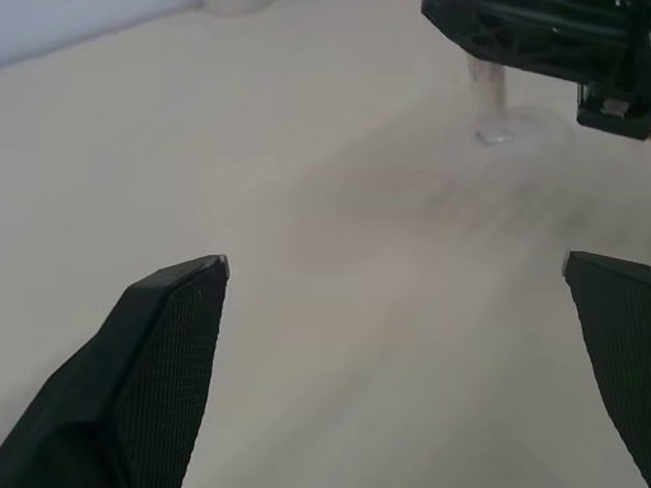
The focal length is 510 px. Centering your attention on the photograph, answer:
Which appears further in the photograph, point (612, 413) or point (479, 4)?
point (479, 4)

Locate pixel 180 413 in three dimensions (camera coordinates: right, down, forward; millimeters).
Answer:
(-21, 25, 77)

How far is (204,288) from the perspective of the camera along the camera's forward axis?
0.303ft

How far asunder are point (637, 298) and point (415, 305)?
170 mm

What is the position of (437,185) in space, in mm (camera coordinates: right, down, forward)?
(71, -37, 318)

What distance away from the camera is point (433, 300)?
24.6cm

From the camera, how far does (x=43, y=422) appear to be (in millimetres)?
60

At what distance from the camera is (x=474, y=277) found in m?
0.256

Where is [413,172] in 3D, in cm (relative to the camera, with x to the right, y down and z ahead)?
(5.8, -4.7, 33.1)

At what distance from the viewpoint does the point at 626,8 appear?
161mm

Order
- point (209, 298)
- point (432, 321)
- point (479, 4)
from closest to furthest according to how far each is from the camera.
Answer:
point (209, 298) < point (479, 4) < point (432, 321)

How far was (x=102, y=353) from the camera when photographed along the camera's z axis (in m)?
0.067

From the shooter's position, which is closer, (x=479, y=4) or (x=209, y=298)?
(x=209, y=298)

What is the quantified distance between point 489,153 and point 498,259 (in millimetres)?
105

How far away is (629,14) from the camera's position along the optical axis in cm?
15.9

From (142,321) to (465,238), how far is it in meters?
0.230

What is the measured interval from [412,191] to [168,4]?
0.530 metres

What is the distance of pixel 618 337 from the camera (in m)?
0.082

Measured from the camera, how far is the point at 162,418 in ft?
0.235

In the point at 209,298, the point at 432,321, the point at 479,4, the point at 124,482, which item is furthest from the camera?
the point at 432,321

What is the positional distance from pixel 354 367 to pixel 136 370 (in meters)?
0.166

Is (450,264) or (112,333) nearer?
(112,333)

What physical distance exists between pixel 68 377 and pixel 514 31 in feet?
0.540
